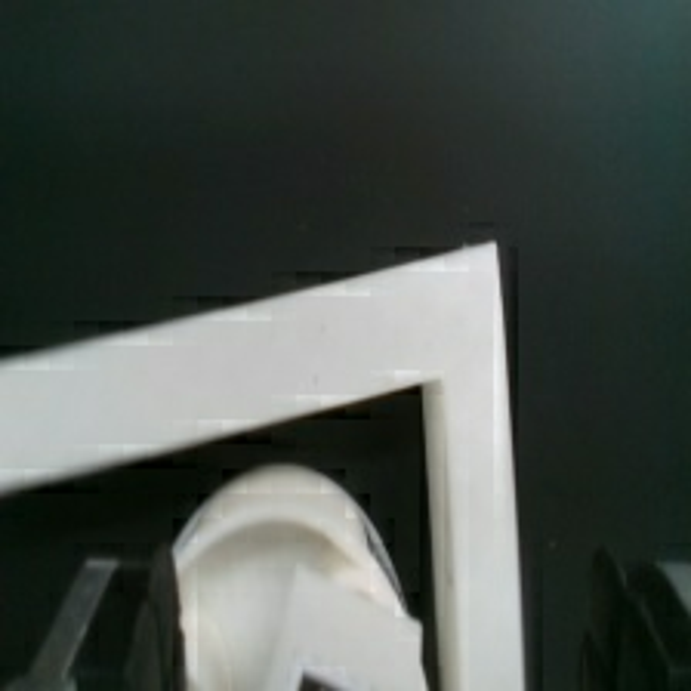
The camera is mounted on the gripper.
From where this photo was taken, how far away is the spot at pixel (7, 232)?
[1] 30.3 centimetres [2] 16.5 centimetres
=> 2
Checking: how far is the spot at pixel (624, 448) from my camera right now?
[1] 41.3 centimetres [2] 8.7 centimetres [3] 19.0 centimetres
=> 3
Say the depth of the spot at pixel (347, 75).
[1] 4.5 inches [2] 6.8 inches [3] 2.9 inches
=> 2
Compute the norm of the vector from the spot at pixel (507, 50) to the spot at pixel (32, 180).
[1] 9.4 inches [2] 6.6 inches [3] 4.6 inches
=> 2
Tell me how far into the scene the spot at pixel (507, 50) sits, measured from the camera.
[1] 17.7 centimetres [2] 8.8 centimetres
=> 1
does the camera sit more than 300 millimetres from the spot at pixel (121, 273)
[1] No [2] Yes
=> 1
